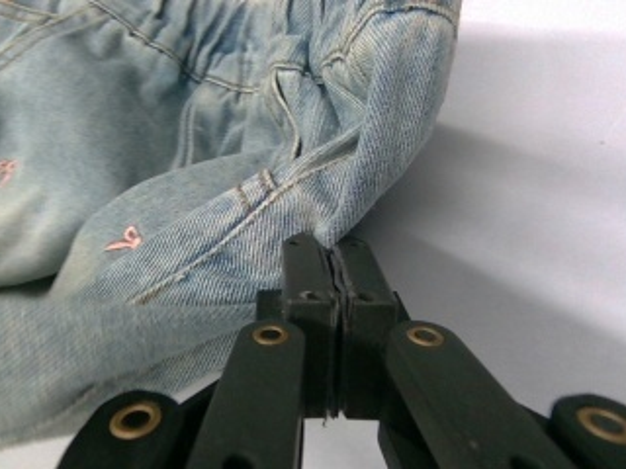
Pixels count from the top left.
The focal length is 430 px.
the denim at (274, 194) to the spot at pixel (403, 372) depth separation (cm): 4.3
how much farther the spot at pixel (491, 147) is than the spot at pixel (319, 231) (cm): 5.2
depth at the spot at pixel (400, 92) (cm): 10.0
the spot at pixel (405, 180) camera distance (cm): 17.0
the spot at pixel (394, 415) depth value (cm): 7.0
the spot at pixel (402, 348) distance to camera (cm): 6.8
